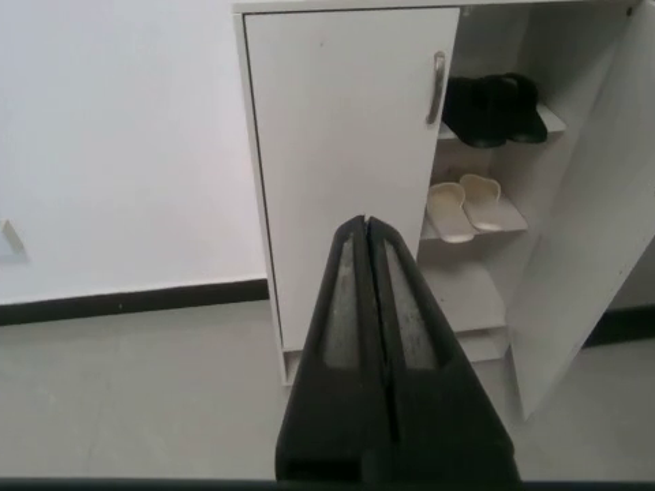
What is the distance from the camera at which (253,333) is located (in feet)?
3.99

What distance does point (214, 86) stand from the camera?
89.2cm

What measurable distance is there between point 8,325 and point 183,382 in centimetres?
54.6

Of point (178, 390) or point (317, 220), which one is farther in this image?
point (178, 390)

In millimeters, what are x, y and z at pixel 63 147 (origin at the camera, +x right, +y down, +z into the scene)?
(-554, -205, 933)

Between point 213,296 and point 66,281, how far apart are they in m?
0.38

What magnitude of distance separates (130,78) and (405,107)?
55.4 centimetres

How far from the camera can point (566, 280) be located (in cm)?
87.4

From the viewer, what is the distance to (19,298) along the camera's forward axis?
3.887ft

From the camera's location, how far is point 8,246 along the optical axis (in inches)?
40.97

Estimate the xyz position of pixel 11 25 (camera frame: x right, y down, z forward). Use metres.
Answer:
(-0.553, -0.386, 0.780)

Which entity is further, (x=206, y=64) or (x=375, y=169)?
(x=206, y=64)

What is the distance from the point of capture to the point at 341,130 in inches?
25.67

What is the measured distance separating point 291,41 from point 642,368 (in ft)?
3.90

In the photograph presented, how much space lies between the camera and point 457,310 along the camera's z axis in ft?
3.56

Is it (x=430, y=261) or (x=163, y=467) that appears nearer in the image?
(x=163, y=467)

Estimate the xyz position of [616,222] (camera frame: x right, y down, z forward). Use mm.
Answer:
(487, -38, 745)

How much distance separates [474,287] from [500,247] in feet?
0.40

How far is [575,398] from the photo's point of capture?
3.562 feet

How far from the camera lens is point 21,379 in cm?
112.2

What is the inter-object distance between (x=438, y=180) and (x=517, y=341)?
0.43 m

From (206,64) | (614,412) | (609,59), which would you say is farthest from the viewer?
(614,412)

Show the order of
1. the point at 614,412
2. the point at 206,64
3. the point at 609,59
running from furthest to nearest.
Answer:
the point at 614,412, the point at 206,64, the point at 609,59
